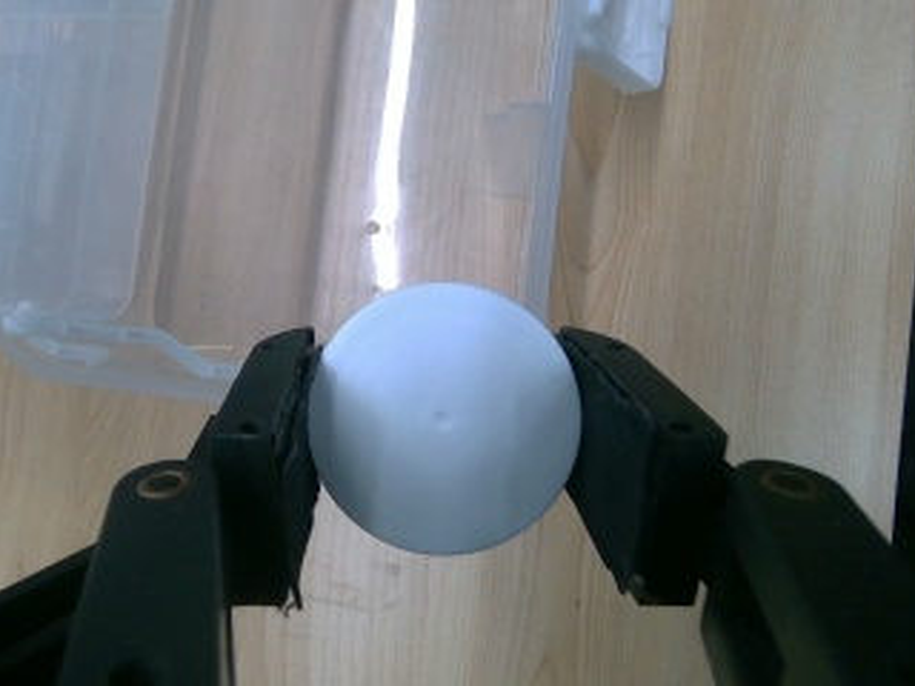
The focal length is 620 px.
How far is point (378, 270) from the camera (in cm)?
28.9
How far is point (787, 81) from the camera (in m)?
0.257
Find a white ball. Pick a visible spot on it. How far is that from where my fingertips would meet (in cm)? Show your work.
Where the fingertips would meet: pixel (425, 384), depth ≈ 11.4 cm
White ball: pixel (444, 407), depth ≈ 8.8 cm
Ahead = object depth - fingertip depth = 8.8 - 11.4 = -2.6 cm
Right of the fingertips ≈ 0.1 cm
Down from the fingertips ≈ 0.2 cm
Distance = √(ahead² + right² + down²) = √((-2.6)² + 0.1² + 0.2²) = 2.6 cm
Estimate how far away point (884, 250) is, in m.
0.248
